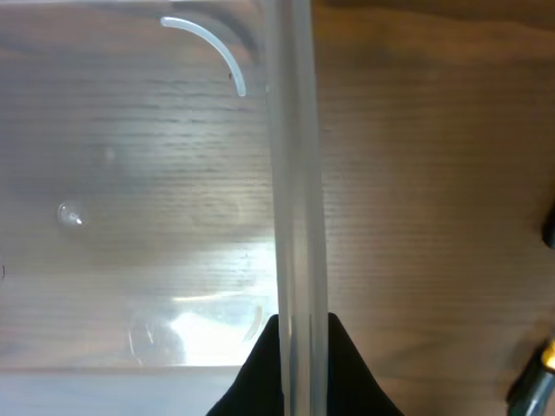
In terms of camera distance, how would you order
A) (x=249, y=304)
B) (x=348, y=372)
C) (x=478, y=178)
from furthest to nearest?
(x=249, y=304) → (x=478, y=178) → (x=348, y=372)

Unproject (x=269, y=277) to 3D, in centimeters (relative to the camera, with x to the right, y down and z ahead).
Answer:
(-0.4, 3.9, 21.2)

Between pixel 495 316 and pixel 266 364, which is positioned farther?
pixel 495 316

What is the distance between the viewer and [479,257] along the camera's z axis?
20.6 centimetres

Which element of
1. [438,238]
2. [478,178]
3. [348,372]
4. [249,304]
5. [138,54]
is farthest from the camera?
[249,304]

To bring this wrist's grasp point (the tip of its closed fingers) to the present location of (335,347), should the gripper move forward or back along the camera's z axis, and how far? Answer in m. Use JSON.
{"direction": "back", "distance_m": 0.020}

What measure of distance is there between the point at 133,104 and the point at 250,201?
0.067 m

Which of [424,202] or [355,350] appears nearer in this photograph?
[355,350]

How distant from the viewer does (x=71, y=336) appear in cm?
24.4

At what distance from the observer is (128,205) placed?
18.8 centimetres

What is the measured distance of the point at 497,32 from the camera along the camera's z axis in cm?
14.1

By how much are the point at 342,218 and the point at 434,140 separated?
0.191 feet

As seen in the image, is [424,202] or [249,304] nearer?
[424,202]

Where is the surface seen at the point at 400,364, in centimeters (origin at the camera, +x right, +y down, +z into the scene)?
(8.8, 11.2, 26.4)

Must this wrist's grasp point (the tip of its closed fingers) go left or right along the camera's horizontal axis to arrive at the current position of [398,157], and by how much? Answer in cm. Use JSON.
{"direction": "right", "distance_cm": 5.1}

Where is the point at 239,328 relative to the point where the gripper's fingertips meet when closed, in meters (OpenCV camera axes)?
(-0.029, 0.041, 0.142)

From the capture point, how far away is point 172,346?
0.248m

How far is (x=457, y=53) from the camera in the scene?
14.6cm

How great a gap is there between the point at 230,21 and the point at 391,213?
0.381 ft

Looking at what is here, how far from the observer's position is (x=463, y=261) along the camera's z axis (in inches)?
8.20

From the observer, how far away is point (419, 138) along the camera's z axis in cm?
16.6

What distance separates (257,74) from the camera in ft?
0.496

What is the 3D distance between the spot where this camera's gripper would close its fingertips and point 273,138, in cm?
9.7

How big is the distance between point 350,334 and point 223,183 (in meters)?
0.137

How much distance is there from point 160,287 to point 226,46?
138 millimetres

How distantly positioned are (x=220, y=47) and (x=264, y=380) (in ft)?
0.408

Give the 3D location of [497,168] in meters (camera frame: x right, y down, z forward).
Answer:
(0.106, -0.019, 0.174)
